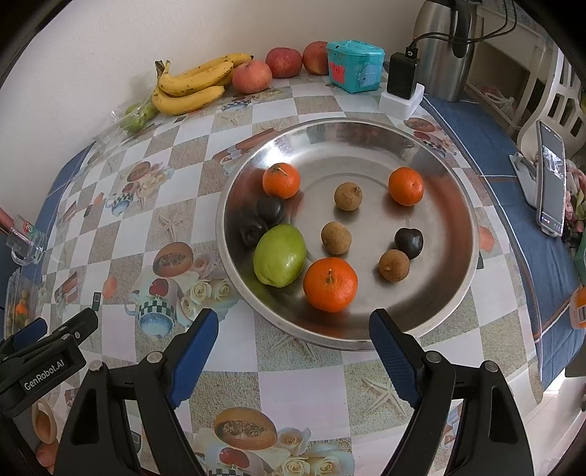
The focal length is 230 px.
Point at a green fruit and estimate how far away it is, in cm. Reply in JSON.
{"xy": [279, 253], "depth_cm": 15.9}
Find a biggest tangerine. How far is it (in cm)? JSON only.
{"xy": [330, 281], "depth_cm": 14.9}
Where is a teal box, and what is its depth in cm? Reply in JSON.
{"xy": [355, 63], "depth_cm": 24.4}
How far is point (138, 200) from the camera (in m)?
0.259
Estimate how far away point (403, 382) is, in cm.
6.7
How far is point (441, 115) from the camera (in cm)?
26.3
